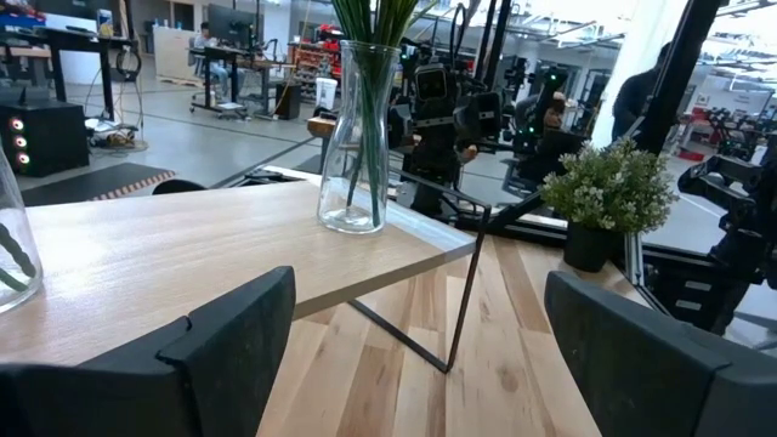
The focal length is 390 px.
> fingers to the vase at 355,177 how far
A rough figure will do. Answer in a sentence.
Right now, the vase at 355,177 is 207 mm from the gripper tips.
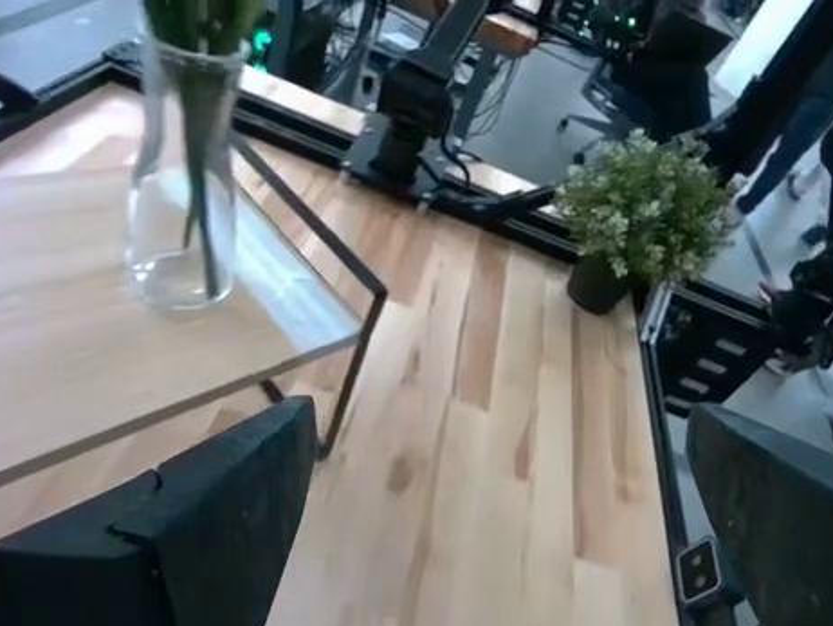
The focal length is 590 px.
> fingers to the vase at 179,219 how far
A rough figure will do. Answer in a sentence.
Right now, the vase at 179,219 is 250 mm from the gripper tips.
